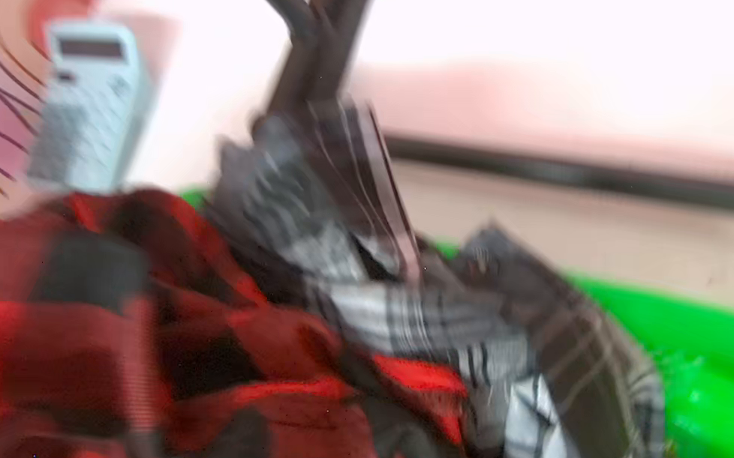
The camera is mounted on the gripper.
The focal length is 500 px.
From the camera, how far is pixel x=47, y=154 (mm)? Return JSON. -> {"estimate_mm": 532}
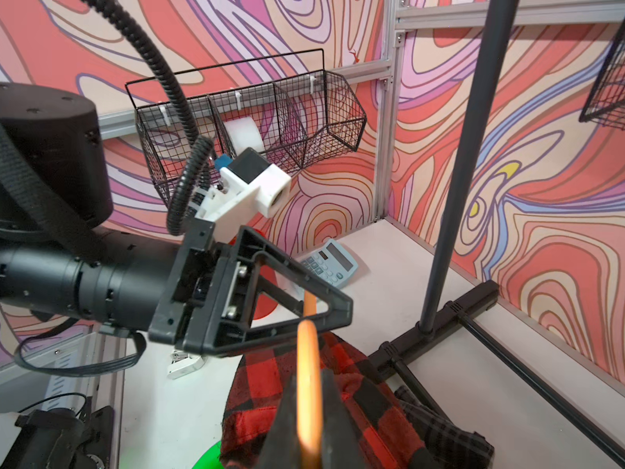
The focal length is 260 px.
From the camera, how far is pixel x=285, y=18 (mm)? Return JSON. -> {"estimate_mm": 486}
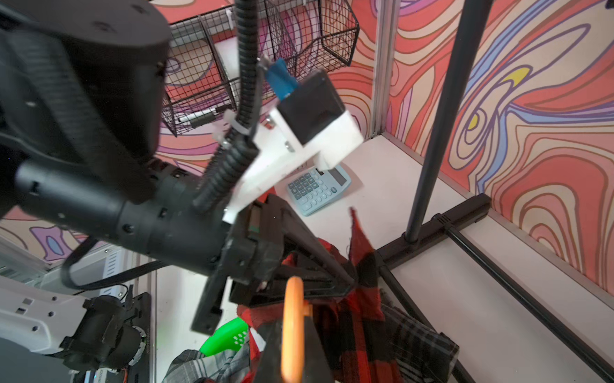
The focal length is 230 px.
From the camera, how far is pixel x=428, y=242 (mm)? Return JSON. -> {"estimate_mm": 474}
